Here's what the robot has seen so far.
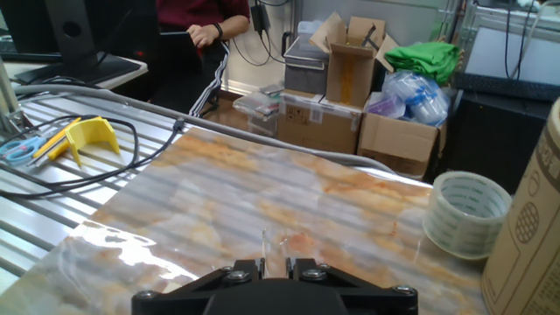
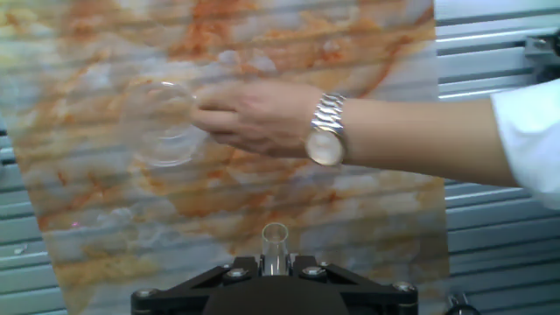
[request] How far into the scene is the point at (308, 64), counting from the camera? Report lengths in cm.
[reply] 54.9 centimetres.
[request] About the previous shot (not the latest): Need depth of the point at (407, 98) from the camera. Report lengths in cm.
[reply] 156.5 centimetres.
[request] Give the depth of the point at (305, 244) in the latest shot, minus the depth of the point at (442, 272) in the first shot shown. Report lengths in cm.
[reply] 15.1 centimetres.
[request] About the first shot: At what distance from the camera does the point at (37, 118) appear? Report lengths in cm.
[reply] 69.9 centimetres.
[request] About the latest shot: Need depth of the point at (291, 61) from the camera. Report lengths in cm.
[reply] 54.5 centimetres.
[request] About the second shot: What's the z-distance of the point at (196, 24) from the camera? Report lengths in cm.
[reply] 52.3 centimetres.
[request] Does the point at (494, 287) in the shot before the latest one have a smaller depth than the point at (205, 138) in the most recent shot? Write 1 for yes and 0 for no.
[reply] 1
